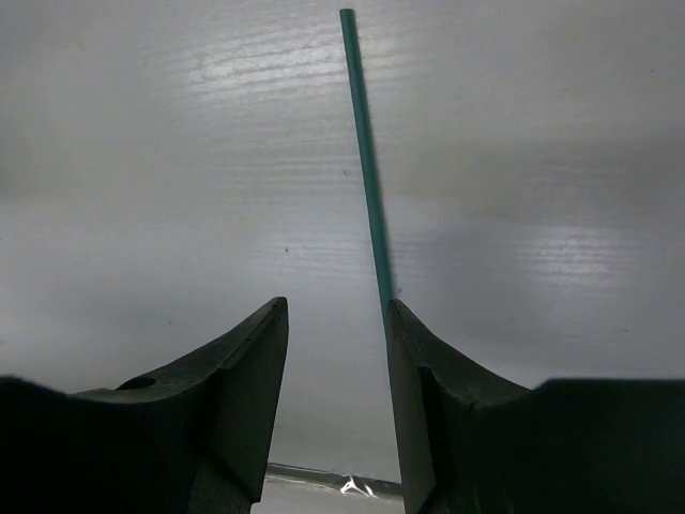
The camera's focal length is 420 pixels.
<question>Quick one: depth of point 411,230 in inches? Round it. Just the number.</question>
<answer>7</answer>
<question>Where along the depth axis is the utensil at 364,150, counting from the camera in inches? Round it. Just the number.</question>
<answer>7</answer>
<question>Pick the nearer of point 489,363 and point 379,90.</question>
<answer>point 379,90</answer>
